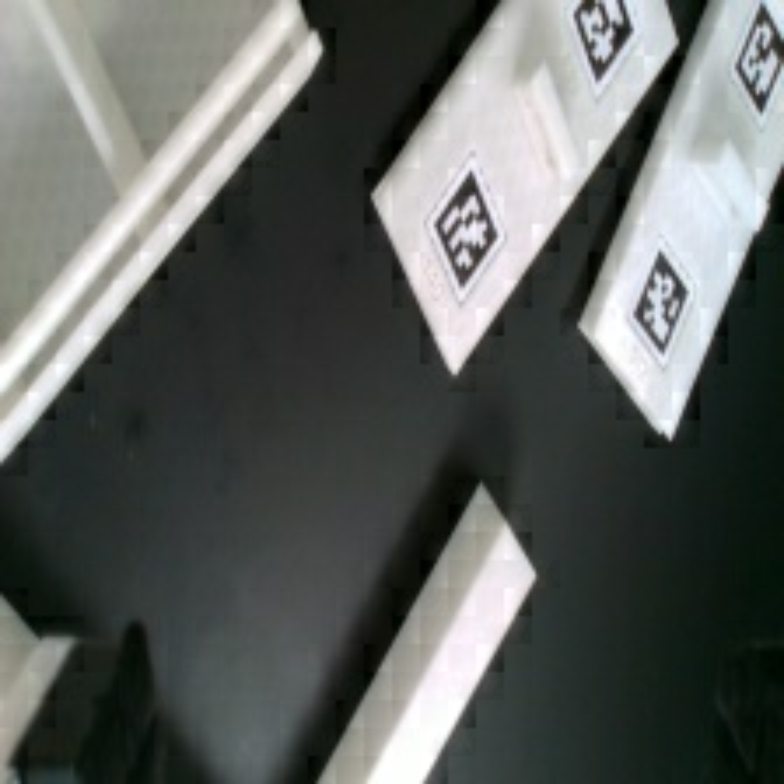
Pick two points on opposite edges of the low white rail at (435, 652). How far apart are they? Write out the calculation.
Real span ~ 3.8 cm
Edge pixels: (400, 633), (480, 677)
Apparent span = sqrt((480 - 400)**2 + (677 - 633)**2) = 91 px
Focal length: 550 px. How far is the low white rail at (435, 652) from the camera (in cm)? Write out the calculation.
Distance = focal length * real span / apparent span = 550 * 3.8 / 91 = 23.0 cm
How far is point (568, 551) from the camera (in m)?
0.271
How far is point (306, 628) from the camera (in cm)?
24.7
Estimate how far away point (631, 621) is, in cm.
28.5
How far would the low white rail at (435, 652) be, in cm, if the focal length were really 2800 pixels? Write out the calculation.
Distance = focal length * real span / apparent span = 2800 * 3.8 / 91 = 116.9 cm
